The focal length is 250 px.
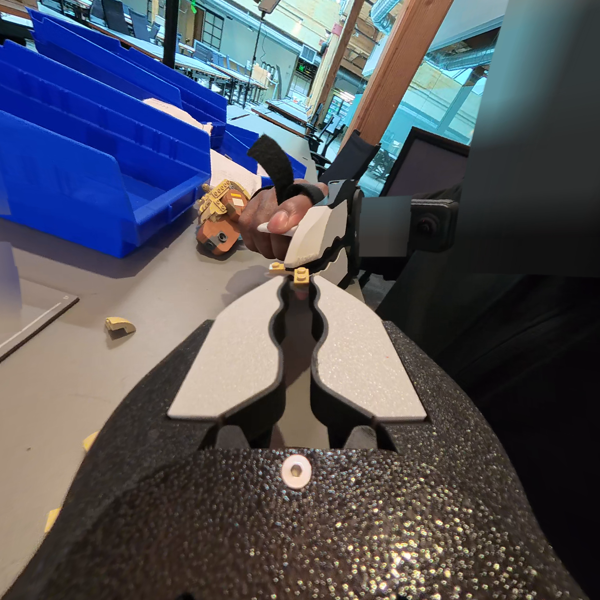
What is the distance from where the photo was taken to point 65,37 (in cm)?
43.9

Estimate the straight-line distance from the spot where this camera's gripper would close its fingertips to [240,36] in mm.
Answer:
7025

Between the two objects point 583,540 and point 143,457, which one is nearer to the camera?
point 143,457

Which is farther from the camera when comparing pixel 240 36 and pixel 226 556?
pixel 240 36

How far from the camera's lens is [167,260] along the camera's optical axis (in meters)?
0.28

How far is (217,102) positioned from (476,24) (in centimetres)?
424.6

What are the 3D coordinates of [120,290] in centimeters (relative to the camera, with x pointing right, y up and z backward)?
(-16.2, 0.9, -22.7)

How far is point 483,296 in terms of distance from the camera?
0.23 m

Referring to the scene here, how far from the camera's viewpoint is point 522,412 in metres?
0.17

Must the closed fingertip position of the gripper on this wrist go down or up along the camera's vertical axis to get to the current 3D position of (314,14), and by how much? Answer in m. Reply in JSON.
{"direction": "up", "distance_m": 5.173}

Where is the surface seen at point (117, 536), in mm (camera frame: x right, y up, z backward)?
(-30, -39, -41)

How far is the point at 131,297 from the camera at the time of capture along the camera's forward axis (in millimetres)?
226

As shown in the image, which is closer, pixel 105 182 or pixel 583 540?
pixel 583 540

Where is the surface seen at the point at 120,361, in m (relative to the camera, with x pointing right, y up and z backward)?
(-0.130, -0.044, -0.182)

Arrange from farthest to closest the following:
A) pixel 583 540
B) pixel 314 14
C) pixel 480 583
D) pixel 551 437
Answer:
pixel 314 14, pixel 551 437, pixel 583 540, pixel 480 583

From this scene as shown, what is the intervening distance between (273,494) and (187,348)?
0.169 ft

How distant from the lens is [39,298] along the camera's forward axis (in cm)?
18.9

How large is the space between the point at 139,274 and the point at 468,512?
287mm

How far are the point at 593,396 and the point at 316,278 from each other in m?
0.18

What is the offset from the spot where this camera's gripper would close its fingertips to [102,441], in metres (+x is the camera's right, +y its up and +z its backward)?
(-0.044, -0.043, 0.086)

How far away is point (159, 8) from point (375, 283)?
21.317ft

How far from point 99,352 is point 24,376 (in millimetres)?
37

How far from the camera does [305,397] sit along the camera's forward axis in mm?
221

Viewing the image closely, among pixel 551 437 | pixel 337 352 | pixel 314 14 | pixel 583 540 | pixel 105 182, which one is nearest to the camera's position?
pixel 337 352

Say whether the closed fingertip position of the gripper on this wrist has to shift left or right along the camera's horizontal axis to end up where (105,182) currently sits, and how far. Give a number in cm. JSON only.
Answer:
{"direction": "left", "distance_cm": 15.2}

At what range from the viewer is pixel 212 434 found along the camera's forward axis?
2.39 inches

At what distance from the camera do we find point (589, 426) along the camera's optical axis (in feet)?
0.47
